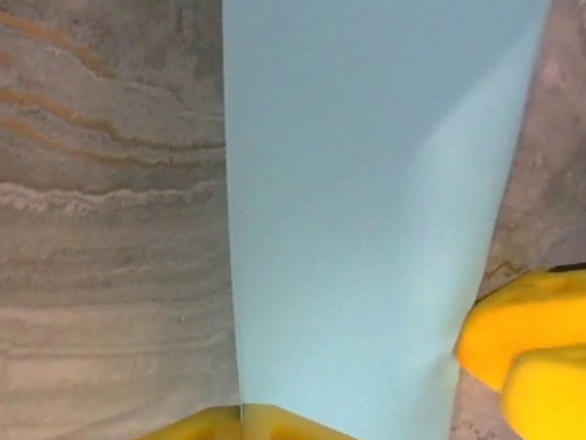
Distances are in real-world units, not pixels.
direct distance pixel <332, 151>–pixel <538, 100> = 7.4 centimetres.
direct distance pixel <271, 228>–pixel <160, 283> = 2.1 centimetres.
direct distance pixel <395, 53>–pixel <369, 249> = 3.7 centimetres.
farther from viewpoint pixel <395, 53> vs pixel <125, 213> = Pixel <395, 53>.
